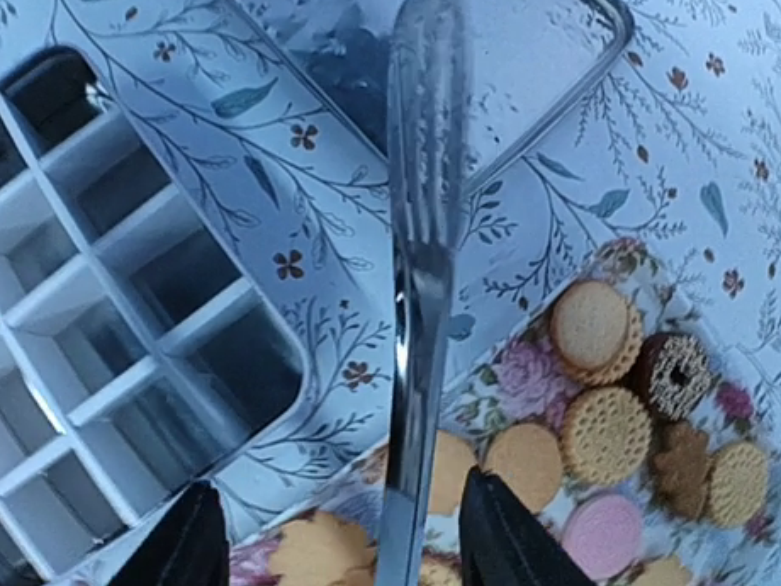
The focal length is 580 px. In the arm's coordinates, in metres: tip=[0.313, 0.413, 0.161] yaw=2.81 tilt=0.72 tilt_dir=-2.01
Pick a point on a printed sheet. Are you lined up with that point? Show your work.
Printed sheet: at (510, 379)
Going straight down, the gripper lands at: (309, 424)
Offset right in the image ≈ 0.092 m
Offset up in the image ≈ 0.015 m
Image right, in the arm's axes = (cos(yaw), sin(yaw)) = (cos(2.81), sin(2.81)) = (-0.946, 0.326)
Image up, in the arm's axes = (-sin(yaw), cos(yaw)) = (-0.326, -0.946)
Move = offset right × image right + offset up × image up = 0.092 × (-0.946, 0.326) + 0.015 × (-0.326, -0.946) = (-0.092, 0.016) m
Target = tip + move = (0.313, 0.413) + (-0.092, 0.016) = (0.221, 0.429) m
Length of the move = √((-0.092)² + 0.016²) = 0.093 m
Lined up (within 0.02 m)? 0.093 ≥ 0.02, so no
